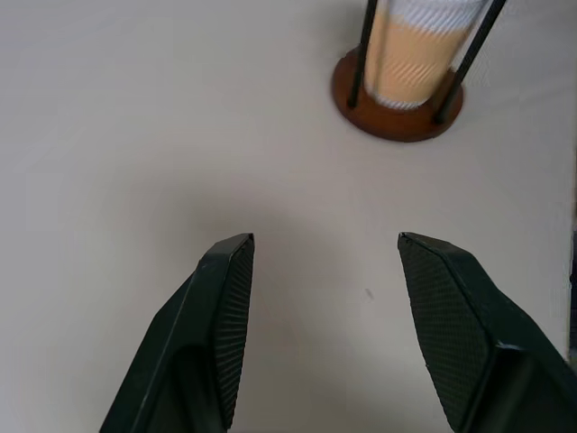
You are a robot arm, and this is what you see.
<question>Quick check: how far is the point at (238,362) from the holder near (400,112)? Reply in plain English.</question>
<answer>Looks like 240mm.</answer>
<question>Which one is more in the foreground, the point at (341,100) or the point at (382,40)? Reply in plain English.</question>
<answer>Pretty sure it's the point at (382,40).</answer>
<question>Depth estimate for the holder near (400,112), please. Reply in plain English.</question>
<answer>267mm.</answer>
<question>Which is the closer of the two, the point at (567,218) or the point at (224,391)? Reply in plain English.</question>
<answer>The nearer one is the point at (224,391).</answer>
